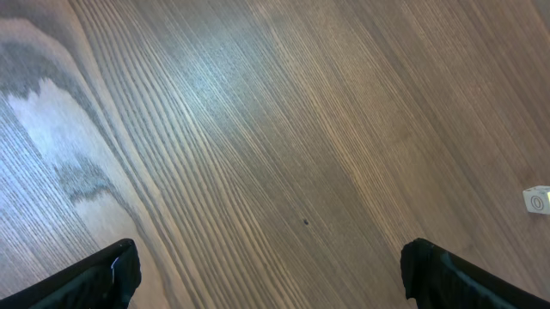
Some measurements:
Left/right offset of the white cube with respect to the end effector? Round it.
34 cm to the right.
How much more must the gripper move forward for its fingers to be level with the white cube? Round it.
23 cm.
